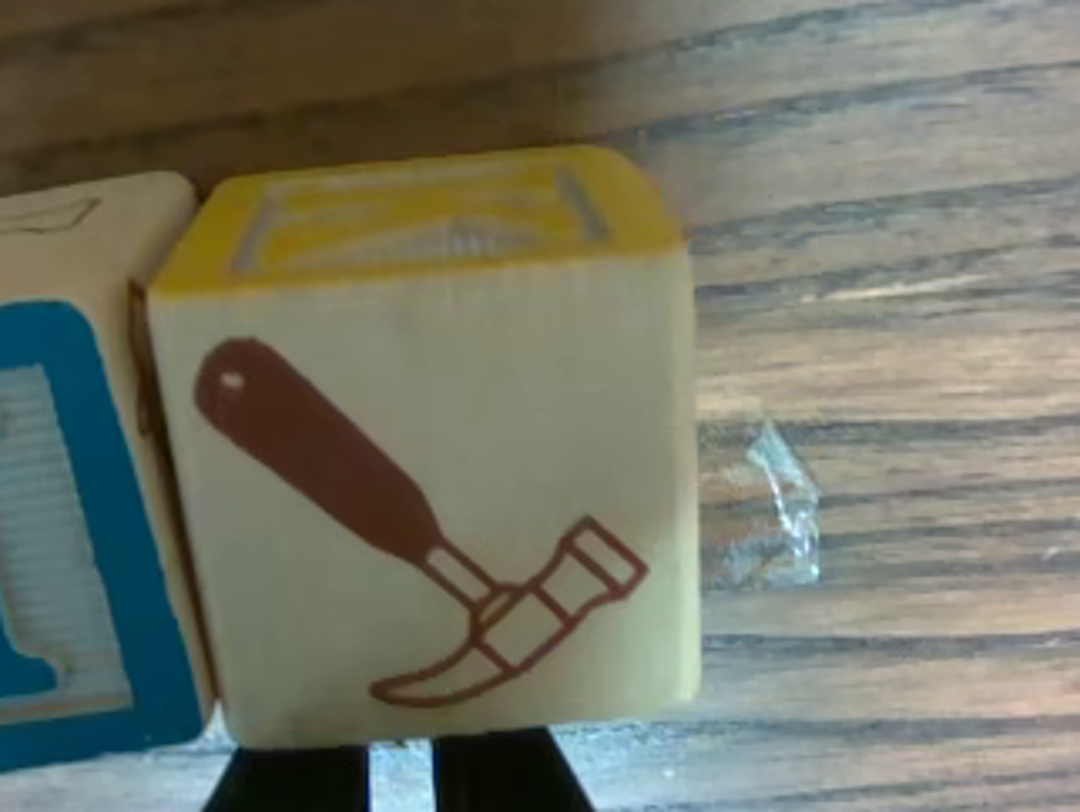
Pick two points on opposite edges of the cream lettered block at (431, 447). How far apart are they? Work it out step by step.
Physical size: about 2.9 cm
Endpoints: (179, 471), (689, 423)
Apparent size = sqrt((689 - 179)^2 + (471 - 423)^2) = 512 px
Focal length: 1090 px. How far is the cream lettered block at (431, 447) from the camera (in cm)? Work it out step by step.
Depth = focal length * physical size / apparent size = 1090 * 2.9 / 512 = 6.2 cm
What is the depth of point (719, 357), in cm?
9.3
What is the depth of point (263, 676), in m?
0.065
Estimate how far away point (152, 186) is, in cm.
8.2
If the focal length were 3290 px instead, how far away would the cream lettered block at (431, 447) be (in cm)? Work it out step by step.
Depth = focal length * physical size / apparent size = 3290 * 2.9 / 512 = 18.6 cm
